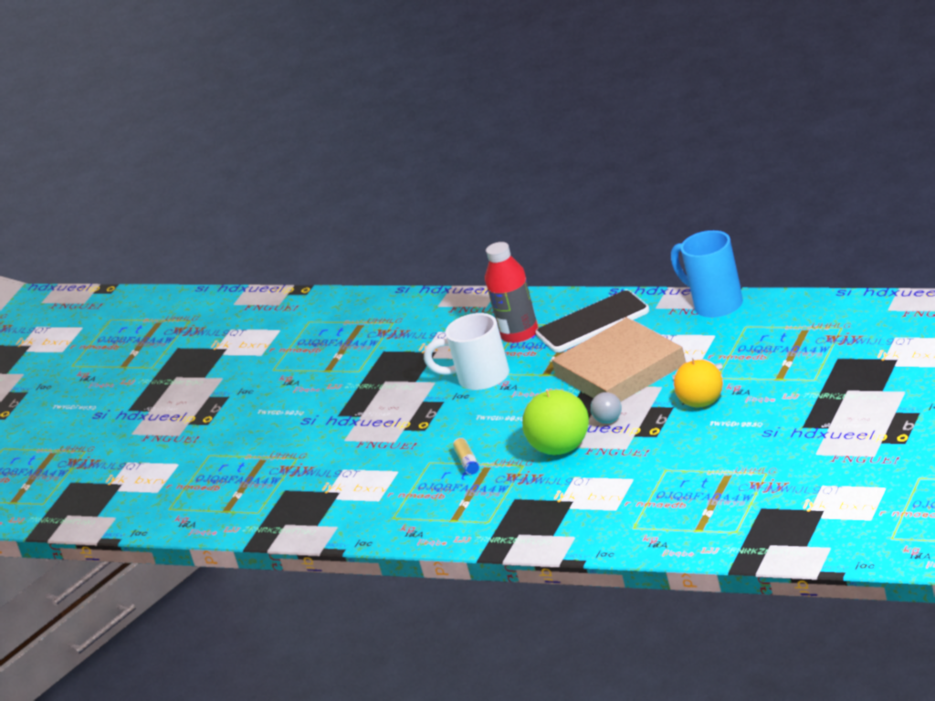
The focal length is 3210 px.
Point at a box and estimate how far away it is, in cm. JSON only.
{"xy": [619, 360], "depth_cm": 414.9}
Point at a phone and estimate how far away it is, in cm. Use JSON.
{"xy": [591, 320], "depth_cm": 429.2}
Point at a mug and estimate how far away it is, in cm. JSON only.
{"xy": [709, 273], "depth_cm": 420.6}
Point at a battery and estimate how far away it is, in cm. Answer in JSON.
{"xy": [466, 456], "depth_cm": 405.8}
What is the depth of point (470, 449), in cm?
408.3
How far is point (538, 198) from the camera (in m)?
6.53
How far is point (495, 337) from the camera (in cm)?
420.4
